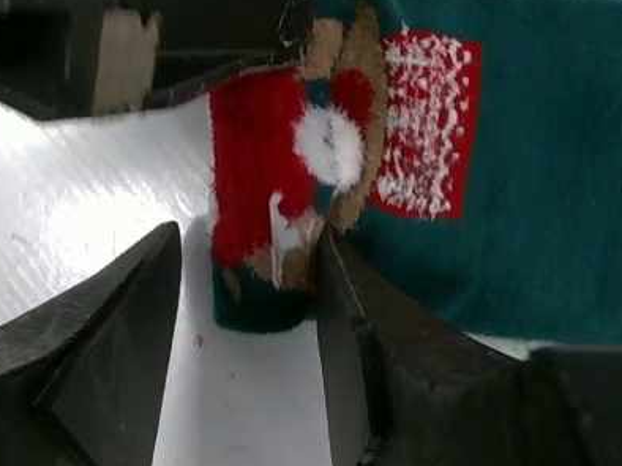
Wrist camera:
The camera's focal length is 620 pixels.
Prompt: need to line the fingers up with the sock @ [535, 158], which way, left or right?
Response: right

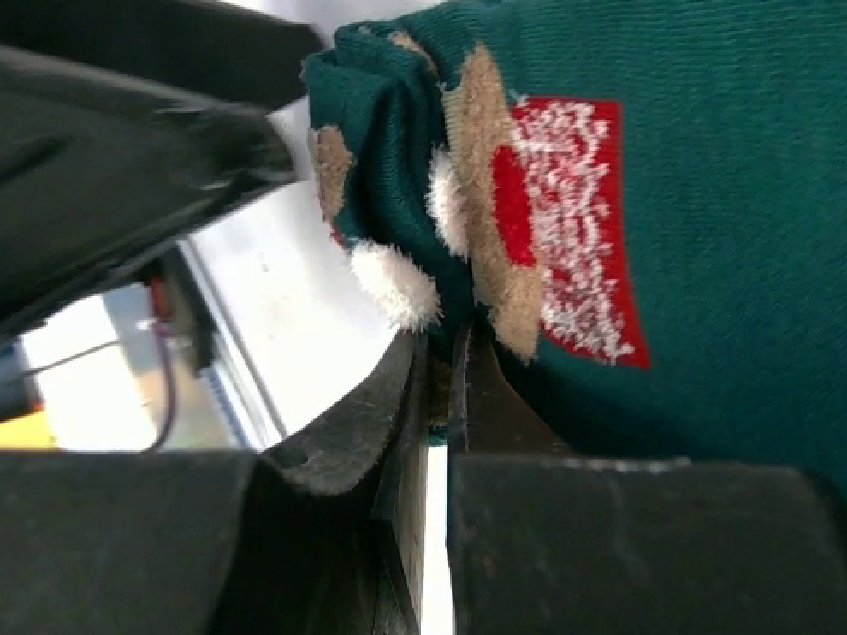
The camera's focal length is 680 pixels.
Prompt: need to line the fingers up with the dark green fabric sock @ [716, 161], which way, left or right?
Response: right

